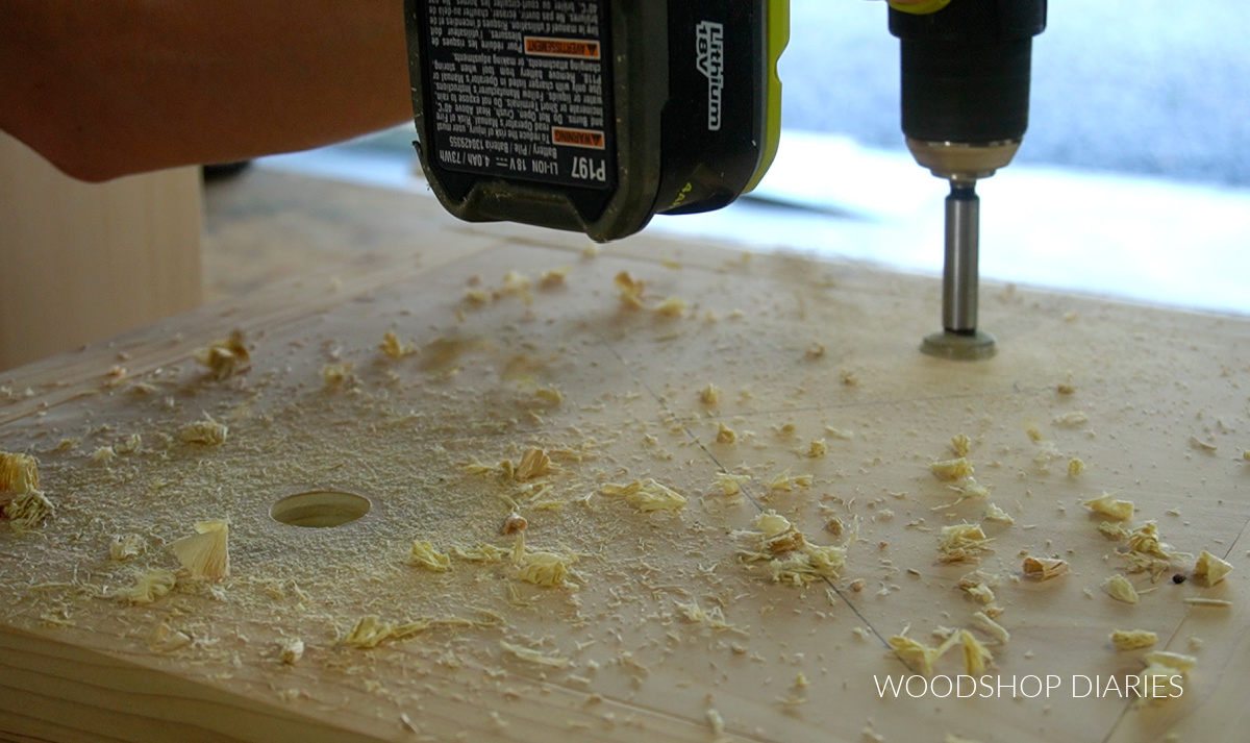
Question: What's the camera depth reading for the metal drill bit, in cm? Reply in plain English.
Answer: 56.6cm from the camera.

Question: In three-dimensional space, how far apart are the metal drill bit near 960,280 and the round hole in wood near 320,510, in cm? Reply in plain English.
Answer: It's about 21.1cm.

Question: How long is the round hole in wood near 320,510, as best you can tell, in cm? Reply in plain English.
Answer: close to 2.6cm

